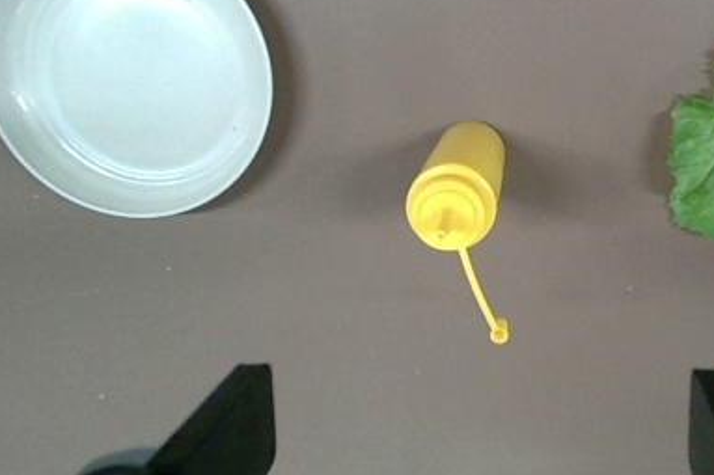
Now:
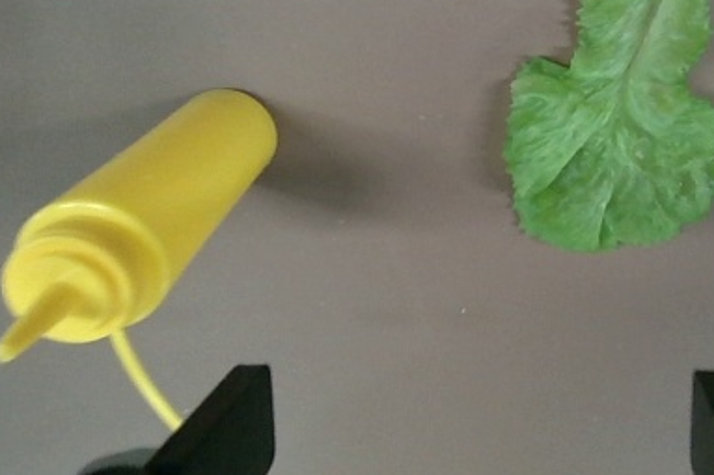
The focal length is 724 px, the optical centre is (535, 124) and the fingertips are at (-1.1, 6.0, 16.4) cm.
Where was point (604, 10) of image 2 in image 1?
out of view
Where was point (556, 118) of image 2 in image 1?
[705, 135]
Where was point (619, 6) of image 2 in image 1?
out of view
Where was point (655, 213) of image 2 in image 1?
out of view
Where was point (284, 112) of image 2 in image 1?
[510, 138]
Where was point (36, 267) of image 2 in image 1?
[432, 199]
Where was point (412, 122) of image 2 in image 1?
[599, 143]
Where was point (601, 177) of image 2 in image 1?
out of view
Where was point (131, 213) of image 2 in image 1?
[476, 172]
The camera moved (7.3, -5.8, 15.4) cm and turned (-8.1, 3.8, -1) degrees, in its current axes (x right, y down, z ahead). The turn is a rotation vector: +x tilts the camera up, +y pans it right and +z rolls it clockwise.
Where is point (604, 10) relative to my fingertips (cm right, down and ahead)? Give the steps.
Match in image 1: out of view, so can't triangulate
Depth by eye ≈ 33.7 cm
Right of the camera = (x − centre x) × depth ÷ focal length = (604 − 535) × 33.7 ÷ 724 = 3.2 cm
Down from the camera = (y − centre y) × depth ÷ focal length = (10 − 124) × 33.7 ÷ 724 = -5.3 cm
From the fingertips = (right, down, depth) − fingertips = (3.2, -5.3, 33.7) − (-1.1, 6.0, 16.4) = (4.3, -11.3, 17.3) cm
Between the fingers? no
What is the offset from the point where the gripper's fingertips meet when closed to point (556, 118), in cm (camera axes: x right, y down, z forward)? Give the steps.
Match in image 1: (705, 135)
Lens distortion: small
Without the rotation = (705, 135) rotated by (8.1, -3.8, 1) degrees = (657, 35)
Disparity in x = 657 − 556 = 101 px
Pixels from centre = 657 − 535 = 122 px
Depth = (focal length × move right − pixels from centre × move ahead) ÷ disparity = (724 × 7.3 − 122 × 15.4) ÷ 101 = (5285.2 − 1878.8) ÷ 101 = 3406.4 ÷ 101 = 33.7 cm
Right of the camera = (x − centre x) × depth ÷ focal length = (556 − 535) × 33.7 ÷ 724 = 1.0 cm
Down from the camera = (y − centre y) × depth ÷ focal length = (118 − 124) × 33.7 ÷ 724 = -0.3 cm
From the fingertips = (right, down, depth) − fingertips = (1.0, -0.3, 33.7) − (-1.1, 6.0, 16.4) = (2.1, -6.3, 17.3) cm
Between the fingers? no
